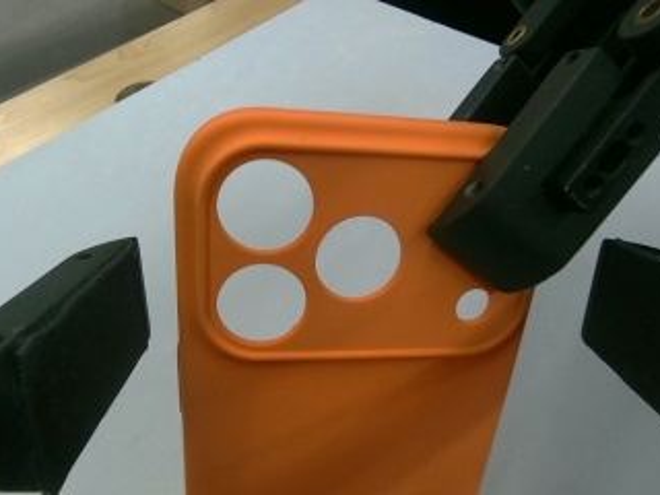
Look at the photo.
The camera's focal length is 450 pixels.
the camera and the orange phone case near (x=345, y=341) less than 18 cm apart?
Yes.
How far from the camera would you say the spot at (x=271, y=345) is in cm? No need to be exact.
9 cm.
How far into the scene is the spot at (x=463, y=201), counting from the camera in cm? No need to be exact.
8 cm.
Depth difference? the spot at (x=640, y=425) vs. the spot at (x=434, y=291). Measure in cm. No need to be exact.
12 cm.
